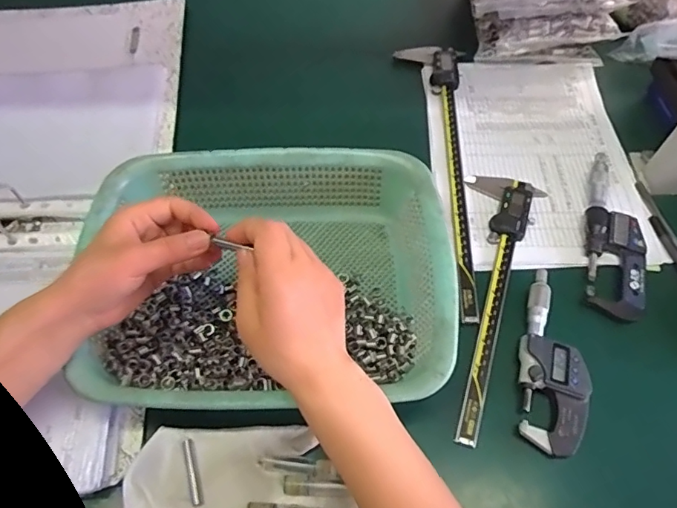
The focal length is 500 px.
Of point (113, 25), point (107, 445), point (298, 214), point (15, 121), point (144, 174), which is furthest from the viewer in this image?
point (113, 25)

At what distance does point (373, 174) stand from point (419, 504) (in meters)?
0.28

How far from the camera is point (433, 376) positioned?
1.185ft

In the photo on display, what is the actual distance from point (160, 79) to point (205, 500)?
0.48 metres

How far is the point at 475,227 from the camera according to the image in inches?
20.02

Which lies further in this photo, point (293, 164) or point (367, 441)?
point (293, 164)

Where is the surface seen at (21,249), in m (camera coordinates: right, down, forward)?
(-0.297, -0.004, 0.465)

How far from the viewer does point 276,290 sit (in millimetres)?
323

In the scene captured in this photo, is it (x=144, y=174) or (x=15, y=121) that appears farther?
(x=15, y=121)

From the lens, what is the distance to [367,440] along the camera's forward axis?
323 mm

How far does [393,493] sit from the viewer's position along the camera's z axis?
31.2 centimetres

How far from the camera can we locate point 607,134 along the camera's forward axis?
1.882 ft

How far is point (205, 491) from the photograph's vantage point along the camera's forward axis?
383mm

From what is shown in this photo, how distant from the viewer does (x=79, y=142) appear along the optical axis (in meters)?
0.56

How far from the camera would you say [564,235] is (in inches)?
19.74

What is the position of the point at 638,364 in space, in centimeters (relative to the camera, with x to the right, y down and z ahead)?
(29.7, 10.9, 49.2)

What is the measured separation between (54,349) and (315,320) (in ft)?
0.58

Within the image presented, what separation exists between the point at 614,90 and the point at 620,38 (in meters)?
0.06

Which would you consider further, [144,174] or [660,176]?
[660,176]

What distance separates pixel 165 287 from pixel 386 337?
0.20 m

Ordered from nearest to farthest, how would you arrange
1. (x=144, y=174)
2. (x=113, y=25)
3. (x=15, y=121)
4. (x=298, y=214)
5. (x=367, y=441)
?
(x=367, y=441) → (x=144, y=174) → (x=298, y=214) → (x=15, y=121) → (x=113, y=25)

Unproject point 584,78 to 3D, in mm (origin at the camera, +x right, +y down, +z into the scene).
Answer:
(307, -219, 619)

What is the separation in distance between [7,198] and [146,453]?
0.956ft
